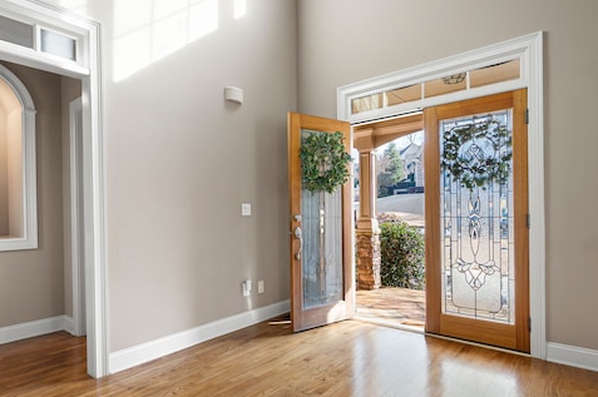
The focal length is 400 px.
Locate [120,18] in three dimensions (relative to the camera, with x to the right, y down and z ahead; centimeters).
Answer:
(-140, -142, 310)

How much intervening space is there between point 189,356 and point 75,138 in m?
2.51

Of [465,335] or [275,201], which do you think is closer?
[465,335]

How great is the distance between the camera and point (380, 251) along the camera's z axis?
691cm

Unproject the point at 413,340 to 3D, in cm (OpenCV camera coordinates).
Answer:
(104, 130, 373)

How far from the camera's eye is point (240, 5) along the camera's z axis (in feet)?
13.9

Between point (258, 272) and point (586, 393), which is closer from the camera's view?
point (586, 393)

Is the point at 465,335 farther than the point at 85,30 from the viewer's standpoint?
Yes

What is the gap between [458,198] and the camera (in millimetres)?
3758

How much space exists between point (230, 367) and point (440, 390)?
1.52 meters

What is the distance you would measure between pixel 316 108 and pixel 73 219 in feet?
9.66

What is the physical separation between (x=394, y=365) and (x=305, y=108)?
3046mm

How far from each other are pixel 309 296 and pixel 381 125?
137 inches

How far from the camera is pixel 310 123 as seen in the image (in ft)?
13.6

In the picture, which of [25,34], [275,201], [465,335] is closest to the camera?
[25,34]

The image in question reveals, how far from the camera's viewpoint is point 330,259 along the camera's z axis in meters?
4.31

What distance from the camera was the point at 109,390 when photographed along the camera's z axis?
8.69ft

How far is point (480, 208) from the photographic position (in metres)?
3.64

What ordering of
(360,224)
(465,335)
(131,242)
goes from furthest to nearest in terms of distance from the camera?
(360,224) → (465,335) → (131,242)

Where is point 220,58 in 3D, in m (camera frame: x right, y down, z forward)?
(-0.79, -1.39, 3.97)

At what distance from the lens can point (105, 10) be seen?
9.84 feet

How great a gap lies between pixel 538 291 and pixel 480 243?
56 centimetres

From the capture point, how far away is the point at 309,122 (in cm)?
414
